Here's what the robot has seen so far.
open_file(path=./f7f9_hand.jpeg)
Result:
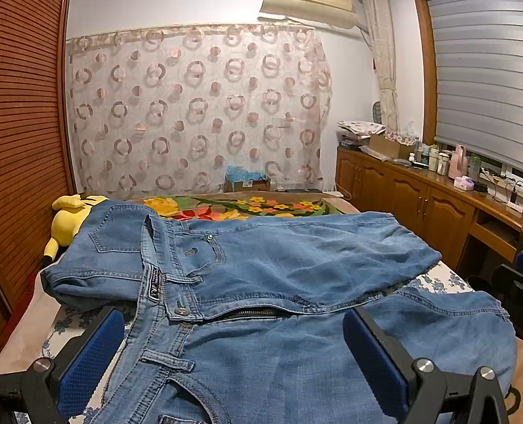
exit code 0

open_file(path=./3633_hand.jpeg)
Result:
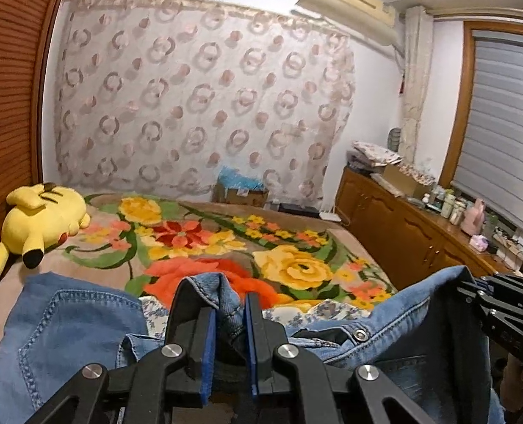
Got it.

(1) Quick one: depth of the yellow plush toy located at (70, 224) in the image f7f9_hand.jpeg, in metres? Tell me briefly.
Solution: About 0.8 m from the camera.
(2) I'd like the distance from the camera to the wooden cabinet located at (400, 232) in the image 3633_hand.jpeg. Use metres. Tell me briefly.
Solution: It's roughly 1.5 m from the lens.
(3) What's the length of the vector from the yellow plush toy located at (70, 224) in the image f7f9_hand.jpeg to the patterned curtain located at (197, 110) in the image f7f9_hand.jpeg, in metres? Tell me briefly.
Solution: roughly 1.4 m
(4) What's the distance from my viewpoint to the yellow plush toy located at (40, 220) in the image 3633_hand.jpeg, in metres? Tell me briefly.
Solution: Roughly 0.5 m.
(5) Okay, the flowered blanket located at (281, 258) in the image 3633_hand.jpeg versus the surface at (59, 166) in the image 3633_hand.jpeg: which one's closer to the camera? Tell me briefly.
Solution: The nearer one is the flowered blanket located at (281, 258) in the image 3633_hand.jpeg.
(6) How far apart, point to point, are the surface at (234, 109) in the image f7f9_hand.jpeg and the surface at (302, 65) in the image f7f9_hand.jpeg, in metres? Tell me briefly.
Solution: It comes to 0.7 m.
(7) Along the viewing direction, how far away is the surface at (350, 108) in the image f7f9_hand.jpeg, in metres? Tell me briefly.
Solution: I'd say 2.2 m.
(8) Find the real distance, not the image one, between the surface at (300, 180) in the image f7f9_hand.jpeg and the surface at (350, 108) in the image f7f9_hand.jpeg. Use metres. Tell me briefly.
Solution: It's about 0.9 m.
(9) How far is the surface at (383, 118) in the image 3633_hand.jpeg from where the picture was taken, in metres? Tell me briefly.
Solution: I'd estimate 2.0 m.
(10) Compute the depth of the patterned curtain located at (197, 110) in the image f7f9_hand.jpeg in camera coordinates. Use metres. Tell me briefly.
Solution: I'd estimate 1.9 m.
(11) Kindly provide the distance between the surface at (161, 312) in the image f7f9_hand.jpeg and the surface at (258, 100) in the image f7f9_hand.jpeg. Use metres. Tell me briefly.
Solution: Approximately 2.0 m.
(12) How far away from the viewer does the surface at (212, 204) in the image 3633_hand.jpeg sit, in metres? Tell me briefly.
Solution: I'd say 1.3 m.
